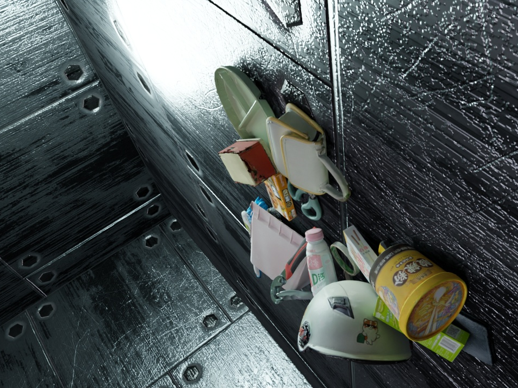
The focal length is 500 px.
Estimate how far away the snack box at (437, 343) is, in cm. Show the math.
Edges: (377, 300), (463, 348)
Real span ≈ 16.8 cm
Span in pixels = √((463 − 377)² + (348 − 300)²) = 98 px
Depth = focal length × real span ÷ span in pixels = 500 × 16.8 ÷ 98 = 85.7 cm
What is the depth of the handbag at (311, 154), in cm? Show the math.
Edges: (291, 103), (334, 198)
Real span ≈ 18.9 cm
Span in pixels = √((334 − 291)² + (198 − 103)²) = 104 px
Depth = focal length × real span ÷ span in pixels = 500 × 18.9 ÷ 104 = 90.9 cm
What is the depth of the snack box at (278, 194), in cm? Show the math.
Edges: (273, 175), (290, 221)
Real span ≈ 11.7 cm
Span in pixels = √((290 − 273)² + (221 − 175)²) = 49 px
Depth = focal length × real span ÷ span in pixels = 500 × 11.7 ÷ 49 = 119.4 cm
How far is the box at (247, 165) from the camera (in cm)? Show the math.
Edges: (235, 141), (259, 184)
Real span ≈ 10.8 cm
Span in pixels = √((259 − 235)² + (184 − 141)²) = 49 px
Depth = focal length × real span ÷ span in pixels = 500 × 10.8 ÷ 49 = 110.2 cm
